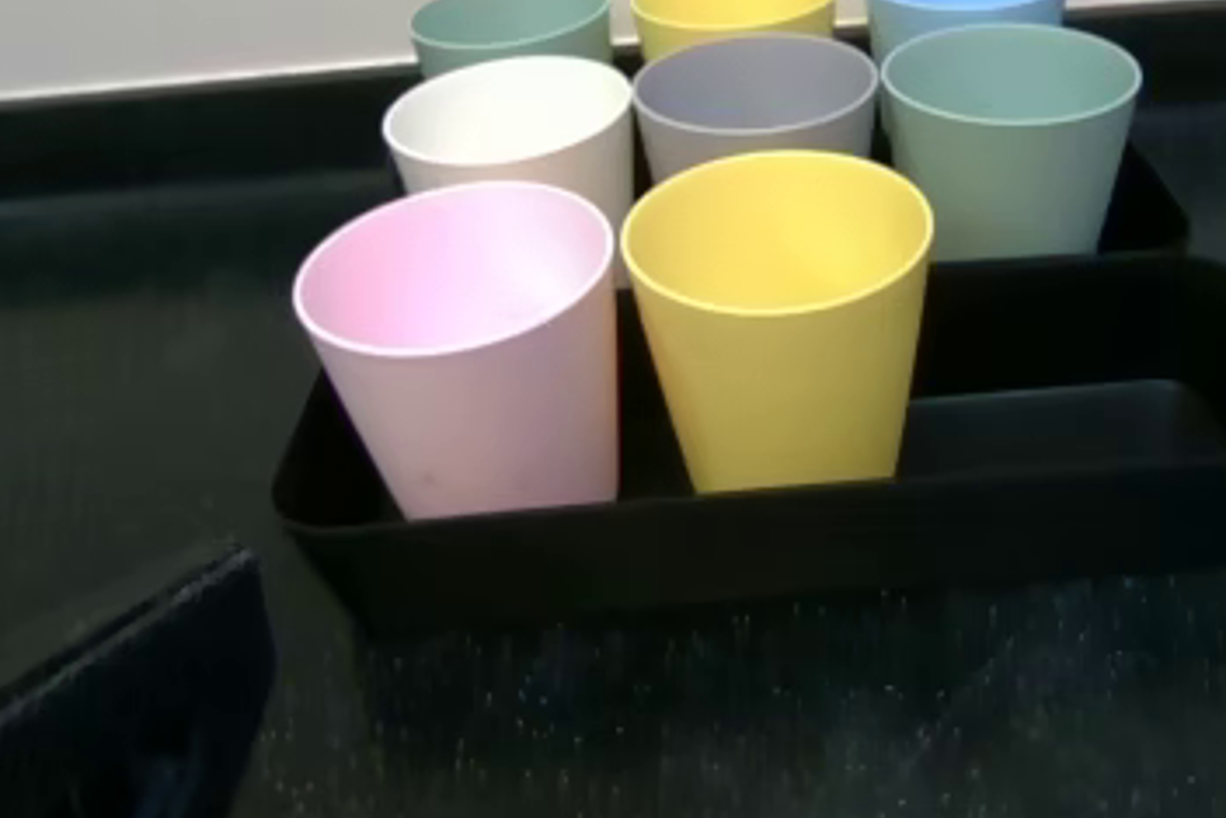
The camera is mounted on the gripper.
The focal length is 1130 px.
**how wide would u say the green cup seen at (1015,95) is
No need to be exact.**
6 cm

**Could you work out the distance between the black tray seen at (1130,405) and the pink cup seen at (458,294)? No need to be exact.**
20 cm

**The pink cup seen at (458,294) — how wide is it in reality? No need to be exact.**
7 cm

**how wide the yellow cup seen at (781,234) is? No need to be exact.**
6 cm

**Estimate how far from the lens the black tray seen at (1130,405) is. No need to be exact.**
33 cm

**For this image, determine the depth of the green cup seen at (1015,95). No need to be exact.**
37 cm

